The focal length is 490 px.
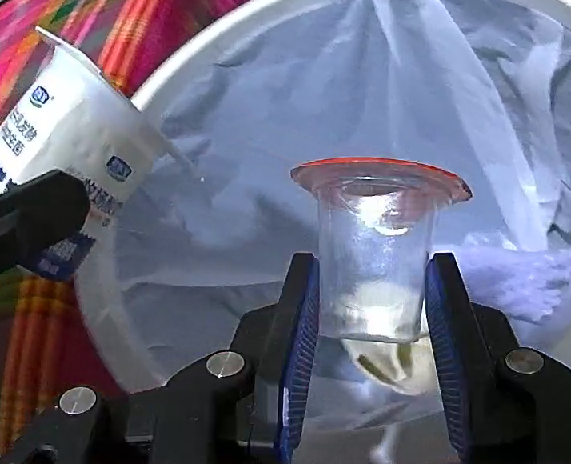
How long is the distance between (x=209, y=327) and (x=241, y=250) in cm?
6.5

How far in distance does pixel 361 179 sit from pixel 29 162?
9.3 cm

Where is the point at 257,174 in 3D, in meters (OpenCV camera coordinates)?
(-0.016, -0.033, 0.287)

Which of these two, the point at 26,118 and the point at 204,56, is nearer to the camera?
the point at 26,118

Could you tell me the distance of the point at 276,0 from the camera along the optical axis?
0.25 m

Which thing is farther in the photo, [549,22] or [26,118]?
[549,22]

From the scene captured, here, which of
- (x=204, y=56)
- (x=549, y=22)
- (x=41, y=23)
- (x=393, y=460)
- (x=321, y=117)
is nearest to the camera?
(x=393, y=460)

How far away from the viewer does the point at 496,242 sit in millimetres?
292

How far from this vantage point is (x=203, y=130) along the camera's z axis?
26.6cm

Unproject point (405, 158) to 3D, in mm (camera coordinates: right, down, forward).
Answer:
(73, -45, 292)

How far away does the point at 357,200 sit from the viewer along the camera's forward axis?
119mm

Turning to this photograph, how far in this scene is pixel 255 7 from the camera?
0.825 ft

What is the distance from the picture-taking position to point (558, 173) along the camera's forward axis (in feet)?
0.75

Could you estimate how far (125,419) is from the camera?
0.260 feet

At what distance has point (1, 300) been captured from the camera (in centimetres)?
21.4

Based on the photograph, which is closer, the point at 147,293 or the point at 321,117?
the point at 147,293

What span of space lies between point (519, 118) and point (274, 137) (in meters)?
0.14

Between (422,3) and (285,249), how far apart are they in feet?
0.53

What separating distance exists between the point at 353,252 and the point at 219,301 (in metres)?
0.14

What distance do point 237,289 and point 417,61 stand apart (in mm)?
161

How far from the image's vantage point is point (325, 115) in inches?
11.19

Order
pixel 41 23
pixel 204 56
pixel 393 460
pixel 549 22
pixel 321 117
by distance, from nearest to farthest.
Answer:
1. pixel 393 460
2. pixel 549 22
3. pixel 204 56
4. pixel 321 117
5. pixel 41 23

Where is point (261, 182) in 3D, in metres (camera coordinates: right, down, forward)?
(-0.014, -0.029, 0.289)
